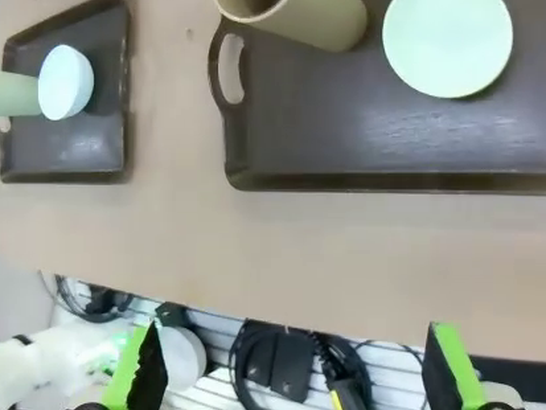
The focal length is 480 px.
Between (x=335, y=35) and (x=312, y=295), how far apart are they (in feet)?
0.92

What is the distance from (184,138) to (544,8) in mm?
447

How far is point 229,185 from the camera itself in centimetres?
57.6

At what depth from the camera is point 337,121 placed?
0.49m

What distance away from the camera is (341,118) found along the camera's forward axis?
491 mm

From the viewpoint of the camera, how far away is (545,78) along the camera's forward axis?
1.249 ft

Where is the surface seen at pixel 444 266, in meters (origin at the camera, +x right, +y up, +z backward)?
(0.169, -0.061, -0.449)

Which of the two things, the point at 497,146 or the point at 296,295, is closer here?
the point at 497,146

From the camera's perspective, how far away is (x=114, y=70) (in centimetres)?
66.7

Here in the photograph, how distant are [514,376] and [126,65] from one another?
0.67 meters

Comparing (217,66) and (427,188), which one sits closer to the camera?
(427,188)

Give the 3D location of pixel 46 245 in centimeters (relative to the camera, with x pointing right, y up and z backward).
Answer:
(-40.9, -7.4, -80.1)

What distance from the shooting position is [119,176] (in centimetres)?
66.5

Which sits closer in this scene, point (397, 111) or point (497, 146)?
point (497, 146)

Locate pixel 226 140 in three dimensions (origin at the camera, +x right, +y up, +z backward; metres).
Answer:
(-0.053, 0.073, -0.542)

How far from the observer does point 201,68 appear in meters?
0.59

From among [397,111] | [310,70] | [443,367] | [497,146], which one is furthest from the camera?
[310,70]

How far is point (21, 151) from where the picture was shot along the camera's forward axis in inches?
32.42

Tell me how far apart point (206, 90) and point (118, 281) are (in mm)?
322

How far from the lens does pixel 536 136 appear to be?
39.1 centimetres

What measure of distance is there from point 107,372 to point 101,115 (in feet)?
1.72

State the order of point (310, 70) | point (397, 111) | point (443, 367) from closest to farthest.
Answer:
1. point (443, 367)
2. point (397, 111)
3. point (310, 70)

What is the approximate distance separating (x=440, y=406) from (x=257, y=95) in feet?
1.53
